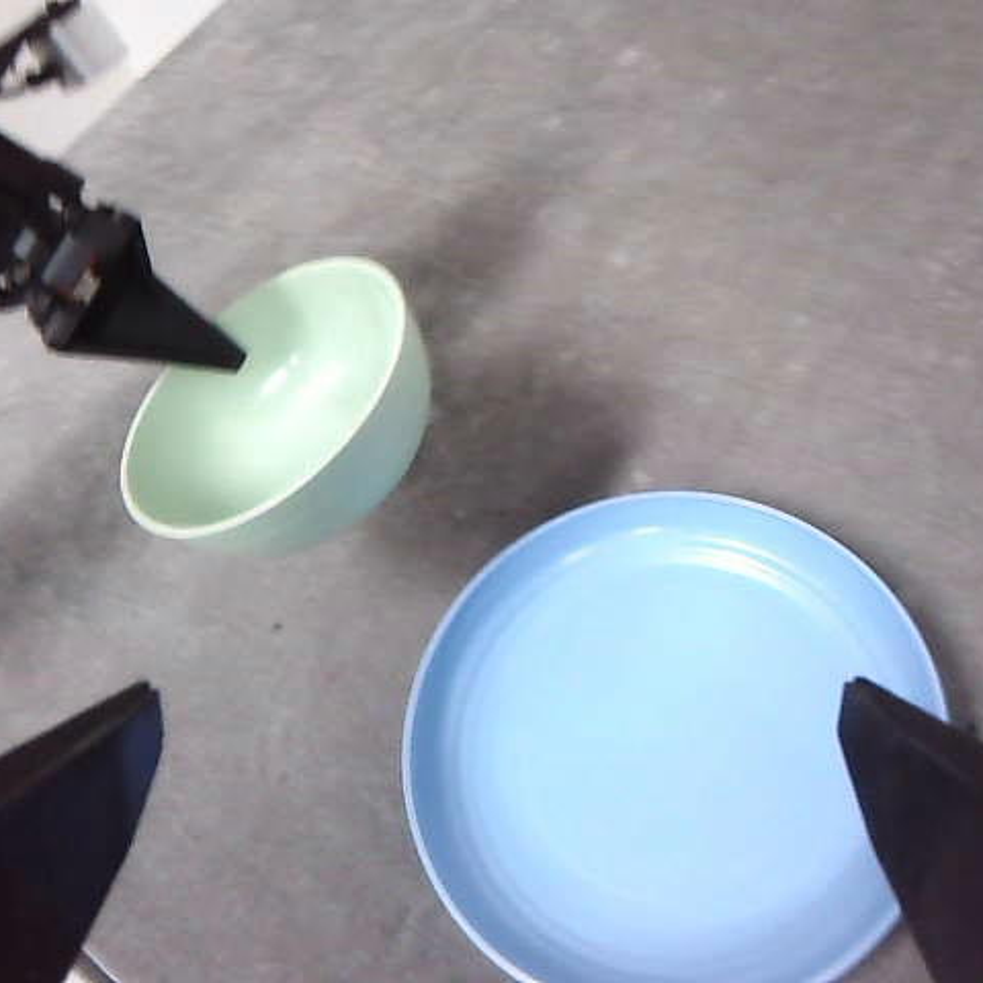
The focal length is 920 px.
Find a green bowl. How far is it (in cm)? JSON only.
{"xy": [263, 459], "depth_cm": 41.1}
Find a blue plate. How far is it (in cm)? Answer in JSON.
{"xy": [631, 803], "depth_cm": 35.2}
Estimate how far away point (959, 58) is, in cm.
51.5
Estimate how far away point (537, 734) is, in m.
0.375
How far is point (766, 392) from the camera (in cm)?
43.7
